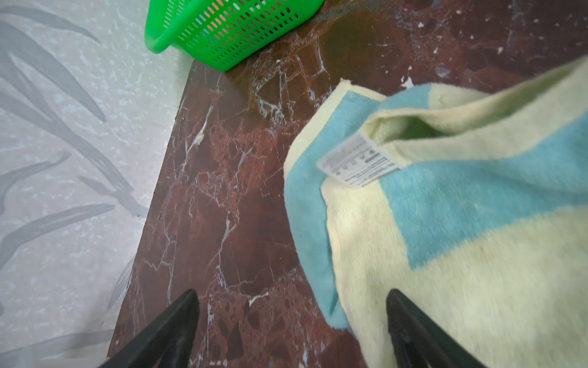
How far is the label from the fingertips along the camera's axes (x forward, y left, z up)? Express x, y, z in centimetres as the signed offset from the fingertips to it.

[3.1, -3.9, 6.2]

